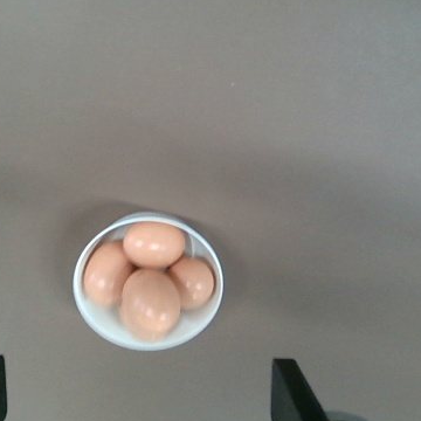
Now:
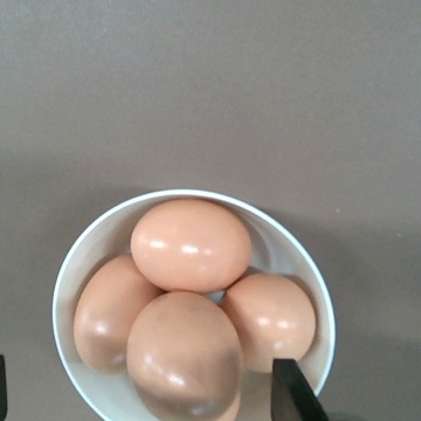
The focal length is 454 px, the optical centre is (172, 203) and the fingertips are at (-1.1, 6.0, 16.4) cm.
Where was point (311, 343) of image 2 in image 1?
[210, 294]
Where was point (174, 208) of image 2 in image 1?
[148, 226]
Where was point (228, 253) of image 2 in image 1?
[173, 248]
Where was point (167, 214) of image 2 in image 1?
[144, 228]
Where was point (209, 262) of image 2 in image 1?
[164, 253]
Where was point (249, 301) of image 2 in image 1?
[183, 274]
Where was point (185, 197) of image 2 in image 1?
[153, 218]
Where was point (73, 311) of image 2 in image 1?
[83, 271]
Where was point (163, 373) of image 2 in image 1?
[143, 311]
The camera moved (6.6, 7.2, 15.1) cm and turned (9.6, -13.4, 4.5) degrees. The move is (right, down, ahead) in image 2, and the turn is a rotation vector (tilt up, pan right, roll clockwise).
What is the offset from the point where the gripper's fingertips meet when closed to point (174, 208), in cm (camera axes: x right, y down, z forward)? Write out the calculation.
Same point in image 1: (148, 226)
Lens distortion: small
Without the rotation = (148, 226) rotated by (-9.6, 13.4, -4.5) degrees = (261, 303)
Parallax in y = 303 - 208 = 95 px
Pixels from centre = 303 - 203 = 100 px
Depth = (focal length * move down - pixels from centre * move ahead) / parallax = (454 * 7.2 - 100 * 15.1) / 95 = (3268.8 - 1510) / 95 = 1758.8 / 95 = 18.5 cm
Right of the camera = (x - centre x) * depth / focal length = (174 - 172) * 18.5 / 454 = 0.1 cm
Down from the camera = (y - centre y) * depth / focal length = (208 - 203) * 18.5 / 454 = 0.2 cm
Offset = (right, down, depth) - fingertips = (0.1, 0.2, 18.5) - (-1.1, 6.0, 16.4) = (1.2, -5.8, 2.1) cm
If I closed now, would that point be between the fingertips? no
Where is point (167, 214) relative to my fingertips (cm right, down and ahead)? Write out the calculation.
Same point in image 1: (144, 228)
Lens distortion: small
Without the rotation = (144, 228) rotated by (-9.6, 13.4, -4.5) degrees = (257, 305)
Parallax in y = 305 - 214 = 91 px
Pixels from centre = 305 - 203 = 102 px
Depth = (focal length * move down - pixels from centre * move ahead) / parallax = (454 * 7.2 - 102 * 15.1) / 91 = (3268.8 - 1540.2) / 91 = 1728.6 / 91 = 19.0 cm
Right of the camera = (x - centre x) * depth / focal length = (167 - 172) * 19.0 / 454 = -0.2 cm
Down from the camera = (y - centre y) * depth / focal length = (214 - 203) * 19.0 / 454 = 0.5 cm
Offset = (right, down, depth) - fingertips = (-0.2, 0.5, 19.0) - (-1.1, 6.0, 16.4) = (0.9, -5.5, 2.6) cm
If I closed now, would that point be between the fingertips? no
